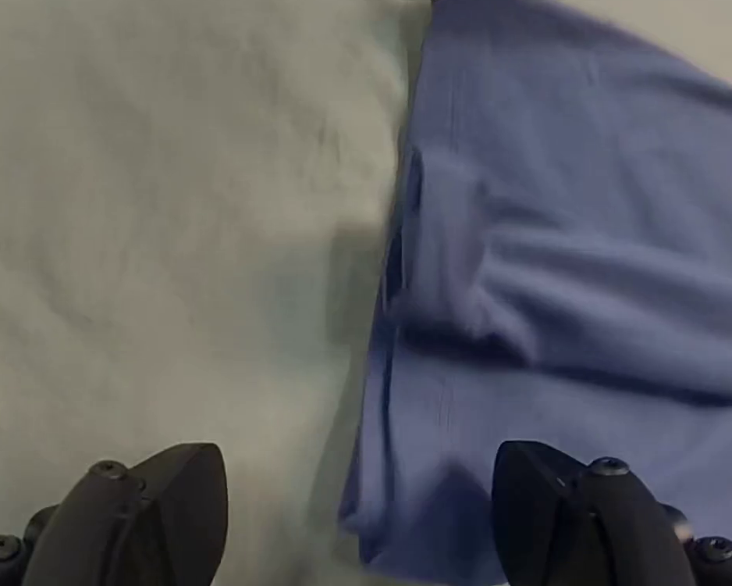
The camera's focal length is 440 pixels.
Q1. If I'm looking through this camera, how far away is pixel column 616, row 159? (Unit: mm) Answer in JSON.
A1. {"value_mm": 193}

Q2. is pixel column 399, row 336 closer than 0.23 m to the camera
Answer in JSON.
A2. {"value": true}

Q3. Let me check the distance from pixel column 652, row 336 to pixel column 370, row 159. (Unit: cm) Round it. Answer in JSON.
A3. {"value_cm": 13}

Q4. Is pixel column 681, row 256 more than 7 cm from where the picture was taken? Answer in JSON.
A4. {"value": true}

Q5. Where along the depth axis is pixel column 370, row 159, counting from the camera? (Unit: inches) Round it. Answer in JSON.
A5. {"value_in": 6}

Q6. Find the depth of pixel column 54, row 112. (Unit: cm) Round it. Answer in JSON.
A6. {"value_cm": 16}

